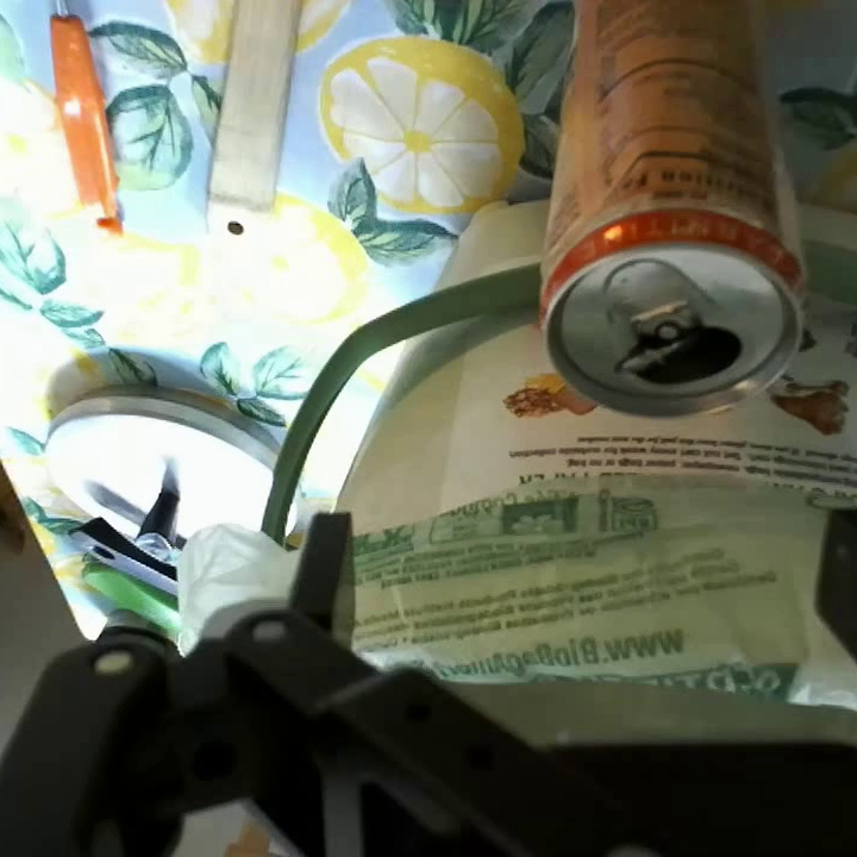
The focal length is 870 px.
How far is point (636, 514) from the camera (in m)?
0.207
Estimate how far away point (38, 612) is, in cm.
156.1
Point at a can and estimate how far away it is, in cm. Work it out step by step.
Pixel: (674, 271)
Edge pixels: (551, 208), (792, 208)
Size in pixels = 792 - 551 = 241 px
Physical size: about 5.0 cm
Distance = focal length * physical size / size in pixels = 870 * 5.0 / 241 = 18.0 cm
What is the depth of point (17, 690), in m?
1.481
